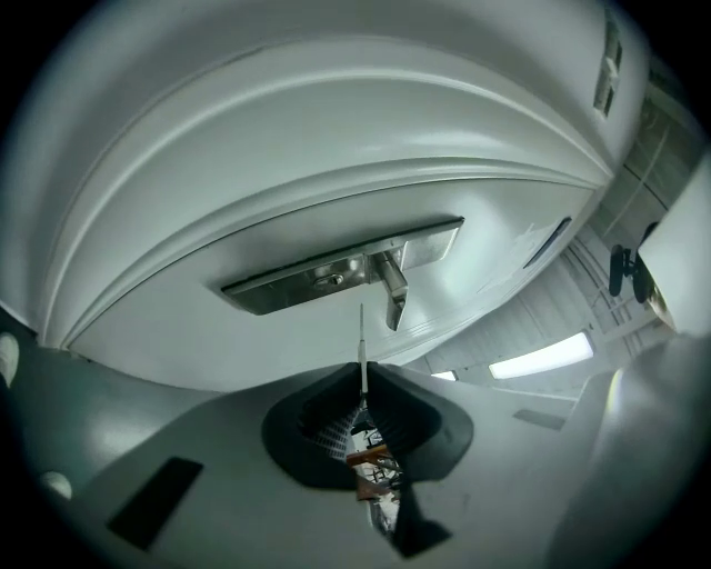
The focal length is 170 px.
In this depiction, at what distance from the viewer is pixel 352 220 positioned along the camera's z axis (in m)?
0.162

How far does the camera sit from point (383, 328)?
49.8 centimetres

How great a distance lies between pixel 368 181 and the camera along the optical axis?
0.130 metres

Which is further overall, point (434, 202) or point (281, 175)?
point (434, 202)

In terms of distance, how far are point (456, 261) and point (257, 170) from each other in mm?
337

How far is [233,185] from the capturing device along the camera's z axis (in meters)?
0.093

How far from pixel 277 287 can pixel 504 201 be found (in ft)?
1.161

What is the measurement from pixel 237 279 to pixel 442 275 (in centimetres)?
35.4

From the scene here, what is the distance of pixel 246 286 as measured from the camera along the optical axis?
17.5cm

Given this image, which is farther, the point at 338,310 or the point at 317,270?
the point at 338,310

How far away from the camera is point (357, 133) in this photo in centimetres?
8.9

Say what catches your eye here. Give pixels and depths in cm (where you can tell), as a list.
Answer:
- lock plate [322,272]: 19.4 cm
- key [361,342]

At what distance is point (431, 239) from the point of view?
8.13 inches

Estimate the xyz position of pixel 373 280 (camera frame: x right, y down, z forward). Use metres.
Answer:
(0.024, -0.003, 0.240)

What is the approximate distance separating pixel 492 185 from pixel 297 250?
0.258 metres

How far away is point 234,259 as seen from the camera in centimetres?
15.1

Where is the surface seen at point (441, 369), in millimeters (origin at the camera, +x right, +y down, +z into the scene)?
(1666, 1724, 2901)

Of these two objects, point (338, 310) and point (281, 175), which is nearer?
point (281, 175)
